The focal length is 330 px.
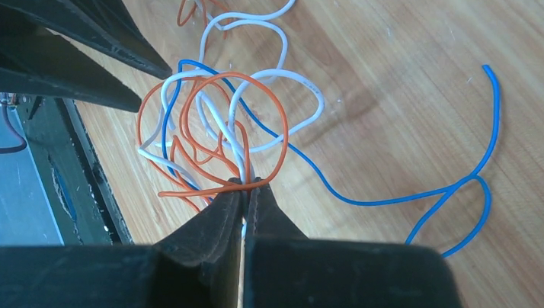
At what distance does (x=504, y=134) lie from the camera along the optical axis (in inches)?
5.39

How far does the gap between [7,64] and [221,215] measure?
0.445 feet

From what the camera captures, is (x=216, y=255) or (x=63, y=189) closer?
(x=216, y=255)

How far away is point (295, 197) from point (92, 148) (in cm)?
28.1

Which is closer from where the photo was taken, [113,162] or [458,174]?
[458,174]

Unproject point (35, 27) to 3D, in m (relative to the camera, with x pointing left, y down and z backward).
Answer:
(0.134, -0.072, -0.176)

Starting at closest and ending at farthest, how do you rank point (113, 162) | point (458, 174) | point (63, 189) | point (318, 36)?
point (458, 174) < point (318, 36) < point (113, 162) < point (63, 189)

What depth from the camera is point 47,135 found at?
41.5 cm

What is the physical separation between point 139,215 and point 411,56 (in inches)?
10.72

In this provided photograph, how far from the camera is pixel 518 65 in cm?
13.1

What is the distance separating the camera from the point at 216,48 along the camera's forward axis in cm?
22.5

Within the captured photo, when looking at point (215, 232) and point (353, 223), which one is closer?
point (215, 232)

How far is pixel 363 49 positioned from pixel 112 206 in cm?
30.5

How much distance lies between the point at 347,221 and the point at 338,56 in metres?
0.09

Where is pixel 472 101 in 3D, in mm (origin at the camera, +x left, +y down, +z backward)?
(-85, -22, -142)

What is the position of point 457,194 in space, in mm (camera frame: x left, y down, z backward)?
(-83, 18, -150)

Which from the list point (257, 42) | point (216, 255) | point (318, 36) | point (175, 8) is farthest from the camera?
point (175, 8)

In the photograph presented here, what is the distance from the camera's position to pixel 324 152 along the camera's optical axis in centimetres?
18.6

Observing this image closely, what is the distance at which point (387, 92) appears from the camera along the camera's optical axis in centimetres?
16.2

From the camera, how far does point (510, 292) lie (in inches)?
5.63

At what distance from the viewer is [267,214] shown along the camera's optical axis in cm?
9.9

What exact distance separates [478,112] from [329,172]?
7.6 cm

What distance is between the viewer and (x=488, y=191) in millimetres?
142
